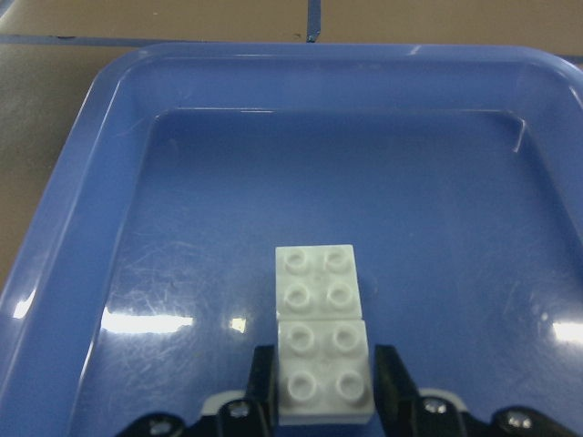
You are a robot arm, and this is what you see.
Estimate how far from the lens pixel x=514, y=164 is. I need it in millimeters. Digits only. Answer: 228
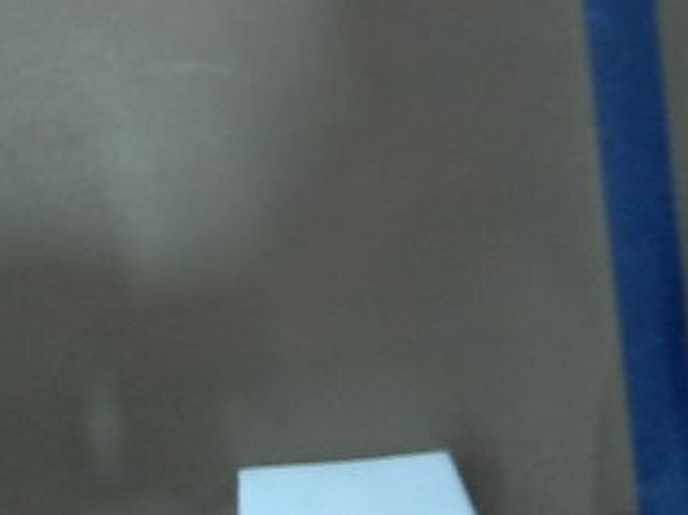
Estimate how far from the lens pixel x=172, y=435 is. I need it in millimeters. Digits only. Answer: 156
